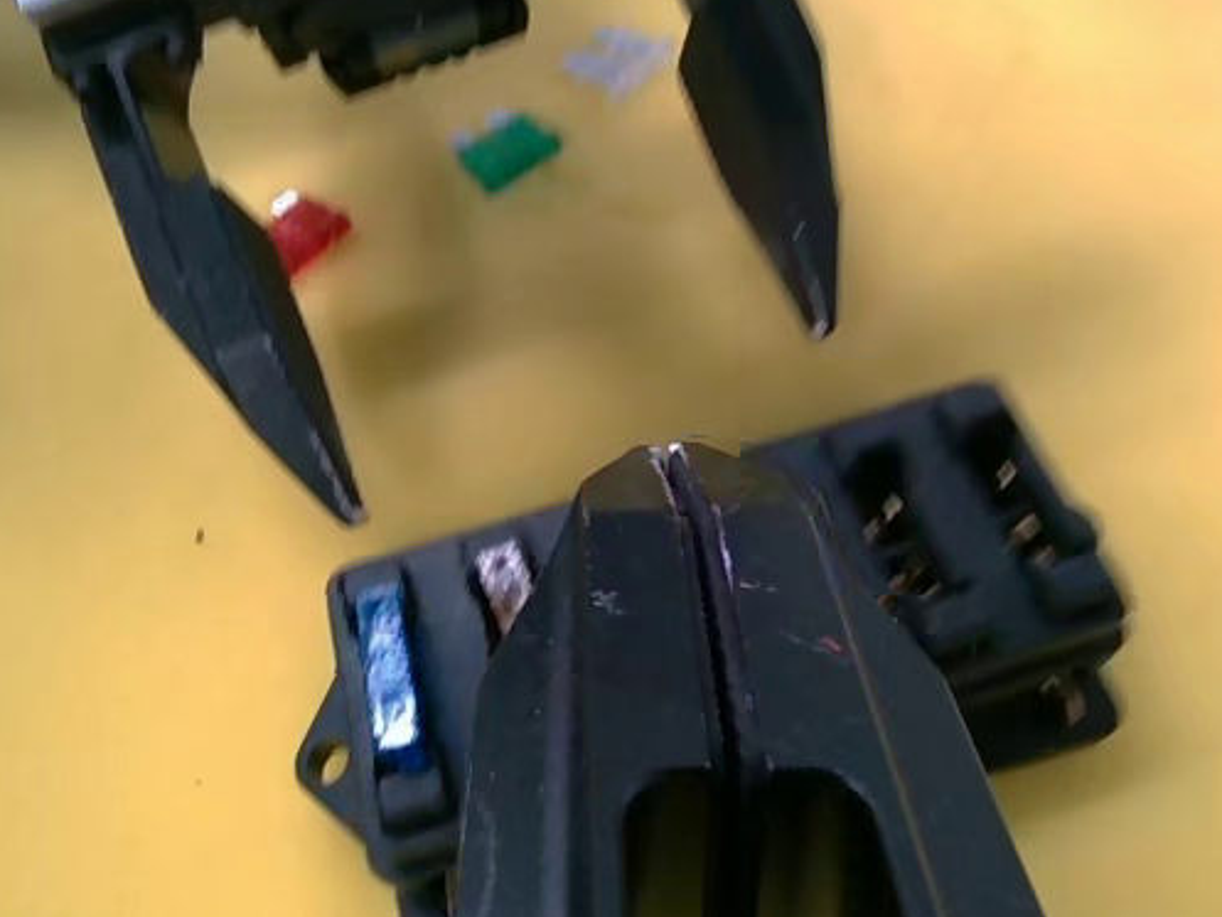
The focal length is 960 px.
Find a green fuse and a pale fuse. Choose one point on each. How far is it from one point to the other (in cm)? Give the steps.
Green fuse: pixel (510, 153), depth ≈ 19.1 cm
Pale fuse: pixel (620, 57), depth ≈ 20.8 cm
Difference across the image ≈ 3.4 cm
Depth difference = 20.8 − 19.1 = 1.7 cm
Total distance = √(difference across the image² + depth difference²) = √(3.4² + 1.7²) = 3.8 cm
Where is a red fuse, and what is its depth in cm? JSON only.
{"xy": [308, 234], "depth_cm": 18.0}
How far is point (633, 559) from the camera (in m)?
0.070
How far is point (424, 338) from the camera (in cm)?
17.2
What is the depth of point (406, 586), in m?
0.124
